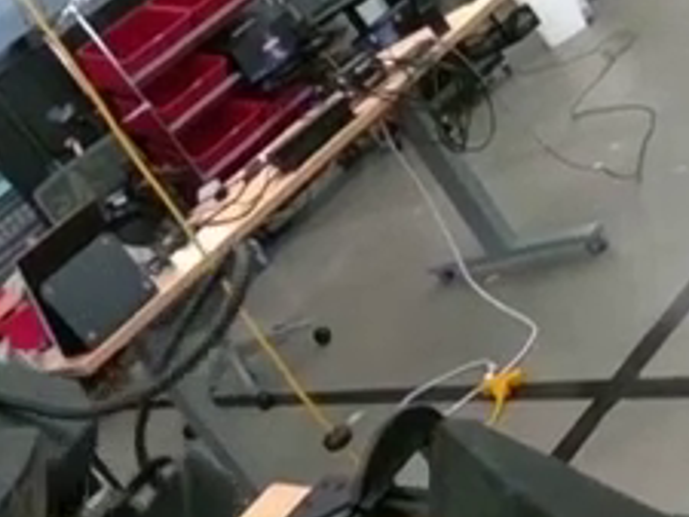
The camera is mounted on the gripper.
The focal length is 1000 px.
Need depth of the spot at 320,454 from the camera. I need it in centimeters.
315.3 cm, roughly.
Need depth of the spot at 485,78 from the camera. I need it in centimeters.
529.0 cm, roughly.
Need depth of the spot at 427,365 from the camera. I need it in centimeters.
323.7 cm, roughly.
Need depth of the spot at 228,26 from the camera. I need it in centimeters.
431.1 cm, roughly.
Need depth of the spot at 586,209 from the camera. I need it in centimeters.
355.9 cm, roughly.
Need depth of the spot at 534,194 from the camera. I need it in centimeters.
395.9 cm, roughly.
